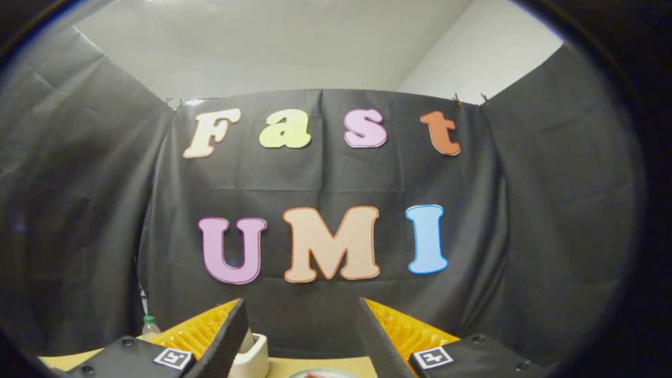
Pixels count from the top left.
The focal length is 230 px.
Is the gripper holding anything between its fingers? No, the fingers are open with nothing held between them.
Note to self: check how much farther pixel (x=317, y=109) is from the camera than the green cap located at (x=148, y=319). Approx. 0.751 m
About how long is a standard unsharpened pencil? A standard new pencil is about 19 centimetres long, or roughly 7.5 inches.
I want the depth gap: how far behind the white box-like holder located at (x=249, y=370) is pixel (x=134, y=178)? Approx. 0.485 m
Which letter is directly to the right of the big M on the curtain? The blue letter I is directly to the right of the M.
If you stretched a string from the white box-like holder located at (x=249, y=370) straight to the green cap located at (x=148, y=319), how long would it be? Approx. 0.308 m
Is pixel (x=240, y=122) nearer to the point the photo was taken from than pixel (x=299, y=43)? Yes
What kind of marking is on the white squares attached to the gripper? They carry black-and-white square tag patterns, like printed fiducial markers.
